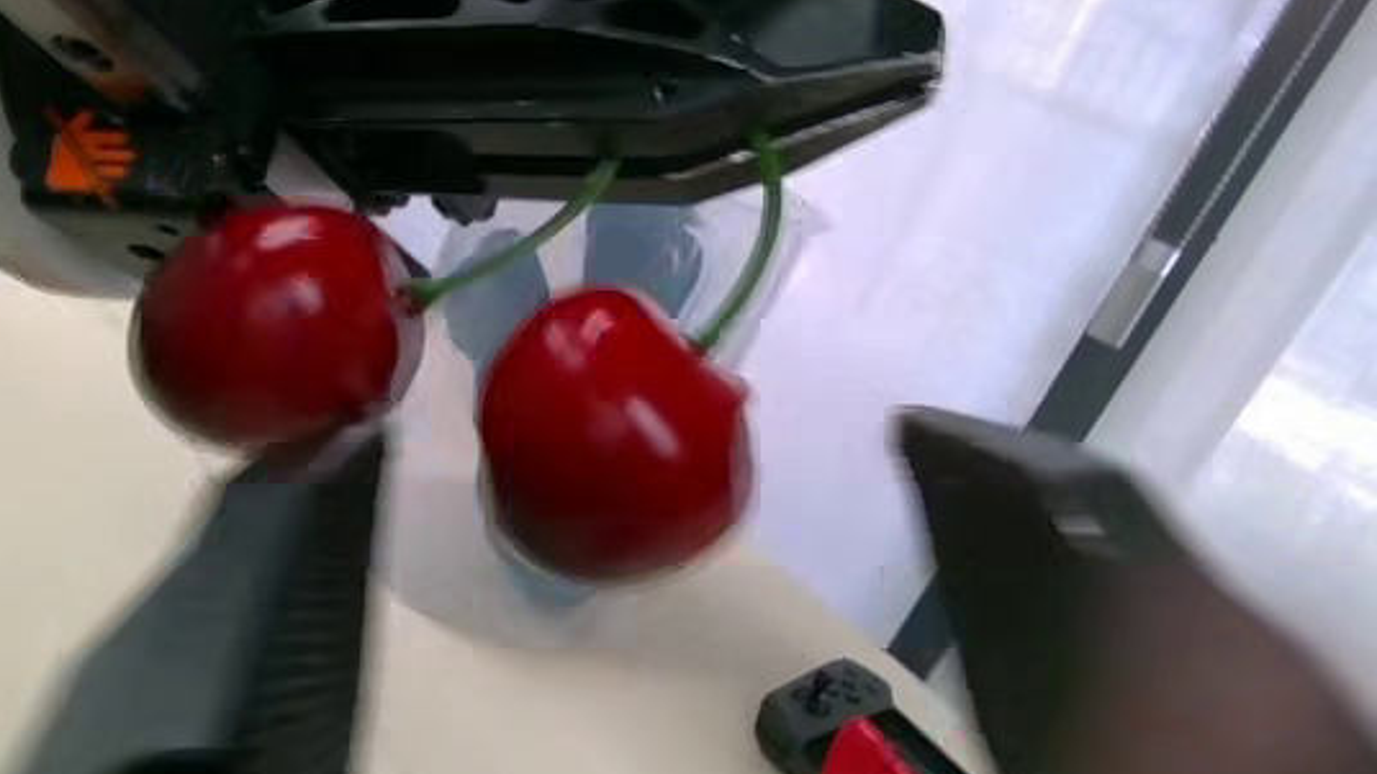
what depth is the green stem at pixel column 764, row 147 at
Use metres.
0.103 metres
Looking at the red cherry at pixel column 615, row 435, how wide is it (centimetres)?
2.8 centimetres
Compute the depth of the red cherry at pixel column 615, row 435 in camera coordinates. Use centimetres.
9.4 centimetres
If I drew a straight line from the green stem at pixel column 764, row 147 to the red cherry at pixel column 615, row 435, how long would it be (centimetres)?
3.4 centimetres
